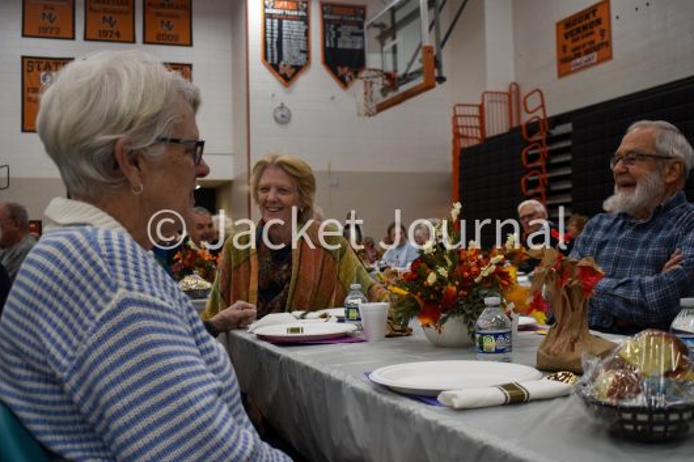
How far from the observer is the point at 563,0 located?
9535 mm

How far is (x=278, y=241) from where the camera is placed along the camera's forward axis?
9.42 feet

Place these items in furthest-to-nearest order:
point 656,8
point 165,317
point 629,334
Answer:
point 656,8 → point 629,334 → point 165,317

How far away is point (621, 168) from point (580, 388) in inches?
71.7

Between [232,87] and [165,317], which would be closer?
[165,317]

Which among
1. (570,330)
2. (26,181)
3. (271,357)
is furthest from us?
(26,181)

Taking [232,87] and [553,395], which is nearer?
[553,395]

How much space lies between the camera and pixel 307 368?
64.9 inches

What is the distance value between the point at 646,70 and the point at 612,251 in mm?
6349

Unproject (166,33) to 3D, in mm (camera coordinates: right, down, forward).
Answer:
(-2824, -3102, 10959)

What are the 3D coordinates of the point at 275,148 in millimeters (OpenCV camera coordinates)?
(-1091, -1262, 10668)

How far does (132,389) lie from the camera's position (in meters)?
0.87

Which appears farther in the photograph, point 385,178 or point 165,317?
point 385,178

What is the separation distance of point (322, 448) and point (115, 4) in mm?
10590

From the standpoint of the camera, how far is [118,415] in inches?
34.2

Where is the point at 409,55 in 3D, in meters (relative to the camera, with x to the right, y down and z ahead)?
(0.76, -2.14, 8.46)

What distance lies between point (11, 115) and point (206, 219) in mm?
5332

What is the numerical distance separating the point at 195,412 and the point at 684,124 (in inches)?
277

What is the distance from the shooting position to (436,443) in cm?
111

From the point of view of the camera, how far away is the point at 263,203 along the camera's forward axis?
2917 mm

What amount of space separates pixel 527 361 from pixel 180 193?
0.88 metres

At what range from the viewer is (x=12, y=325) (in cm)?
95

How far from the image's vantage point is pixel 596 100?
887cm
